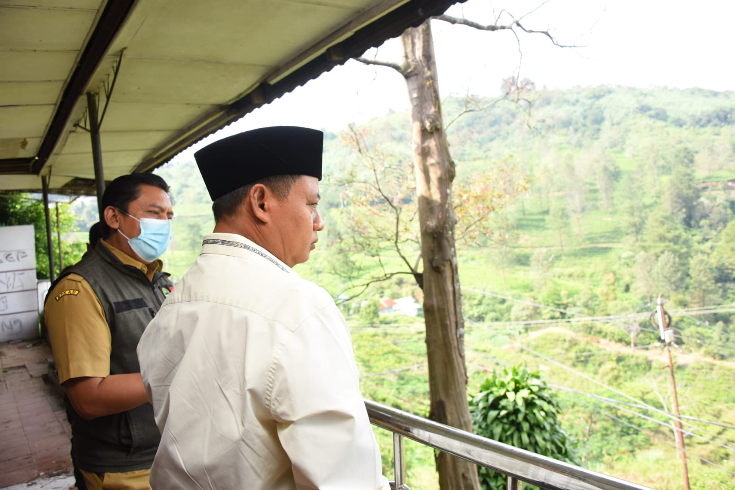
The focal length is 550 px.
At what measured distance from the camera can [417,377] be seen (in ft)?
80.9

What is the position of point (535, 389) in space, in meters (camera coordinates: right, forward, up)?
(1.66, 5.40, -1.43)

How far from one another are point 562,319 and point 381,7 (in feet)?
87.3

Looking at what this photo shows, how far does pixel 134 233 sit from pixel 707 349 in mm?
26275

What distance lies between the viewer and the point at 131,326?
1.58 meters

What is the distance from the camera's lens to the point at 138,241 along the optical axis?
5.85 feet

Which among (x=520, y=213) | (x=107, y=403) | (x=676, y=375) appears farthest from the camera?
(x=520, y=213)

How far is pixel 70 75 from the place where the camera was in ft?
8.67

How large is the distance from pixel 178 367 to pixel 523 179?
9.03 metres

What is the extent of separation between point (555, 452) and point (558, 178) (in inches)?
1201

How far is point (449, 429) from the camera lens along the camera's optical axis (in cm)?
125

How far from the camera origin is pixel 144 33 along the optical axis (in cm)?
223

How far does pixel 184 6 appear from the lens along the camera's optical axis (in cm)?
201

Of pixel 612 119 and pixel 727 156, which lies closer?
pixel 727 156

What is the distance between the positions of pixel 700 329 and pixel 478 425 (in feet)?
72.7

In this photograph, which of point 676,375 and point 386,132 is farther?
point 676,375

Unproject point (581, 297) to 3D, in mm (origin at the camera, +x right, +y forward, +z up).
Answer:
(11016, 28109, -2692)

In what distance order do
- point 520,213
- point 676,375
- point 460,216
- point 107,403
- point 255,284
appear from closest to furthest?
point 255,284 < point 107,403 < point 460,216 < point 676,375 < point 520,213

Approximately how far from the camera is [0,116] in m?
3.21

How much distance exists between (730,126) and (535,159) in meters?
10.1

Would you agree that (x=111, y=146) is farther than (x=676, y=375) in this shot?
No

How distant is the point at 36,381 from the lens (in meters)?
5.78

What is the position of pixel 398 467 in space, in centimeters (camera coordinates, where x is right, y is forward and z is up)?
(9, 152, -62)
